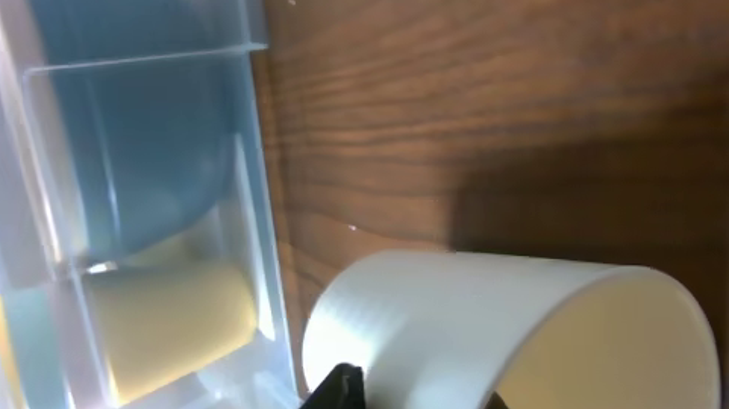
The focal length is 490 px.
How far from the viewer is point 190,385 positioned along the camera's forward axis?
0.298 m

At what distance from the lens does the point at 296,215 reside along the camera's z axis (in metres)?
0.254

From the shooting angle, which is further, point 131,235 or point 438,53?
point 131,235

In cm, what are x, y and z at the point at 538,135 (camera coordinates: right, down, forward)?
(4.6, -1.8, 12.6)

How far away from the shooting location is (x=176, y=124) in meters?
0.242

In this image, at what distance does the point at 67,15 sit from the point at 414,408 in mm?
201

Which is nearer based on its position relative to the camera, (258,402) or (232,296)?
(232,296)

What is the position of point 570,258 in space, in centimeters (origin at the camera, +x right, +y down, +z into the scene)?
(5.4, 1.4, 12.5)

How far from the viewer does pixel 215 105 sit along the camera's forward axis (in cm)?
25.7

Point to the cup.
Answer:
(499, 335)

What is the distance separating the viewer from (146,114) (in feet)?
0.749

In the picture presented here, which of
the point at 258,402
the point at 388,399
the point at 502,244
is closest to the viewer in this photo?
the point at 388,399

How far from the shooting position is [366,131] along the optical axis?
0.624 ft

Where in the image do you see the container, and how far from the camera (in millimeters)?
(256, 182), 271 millimeters

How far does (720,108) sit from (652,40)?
2.0 centimetres

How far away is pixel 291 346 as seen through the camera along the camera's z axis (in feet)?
0.952

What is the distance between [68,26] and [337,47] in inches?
4.07

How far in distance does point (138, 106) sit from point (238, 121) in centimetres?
5.2

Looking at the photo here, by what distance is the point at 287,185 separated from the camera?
0.255 metres
